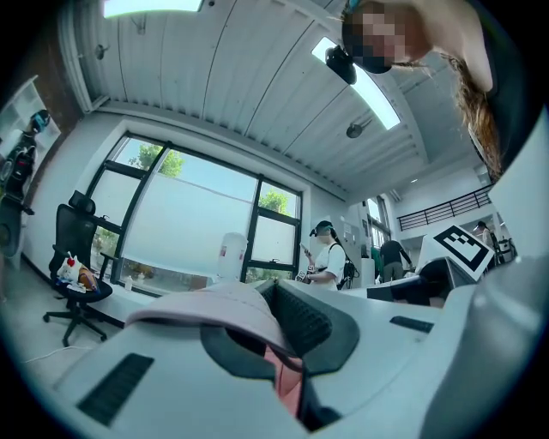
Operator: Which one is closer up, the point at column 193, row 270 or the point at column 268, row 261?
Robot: the point at column 193, row 270
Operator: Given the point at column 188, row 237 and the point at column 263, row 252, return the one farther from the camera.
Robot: the point at column 263, row 252
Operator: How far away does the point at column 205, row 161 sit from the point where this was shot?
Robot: 203 centimeters
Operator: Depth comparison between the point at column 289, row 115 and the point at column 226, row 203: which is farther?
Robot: the point at column 226, row 203
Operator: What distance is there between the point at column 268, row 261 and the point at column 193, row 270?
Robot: 112 centimeters
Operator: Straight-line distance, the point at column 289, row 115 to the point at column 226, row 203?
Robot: 165 centimeters
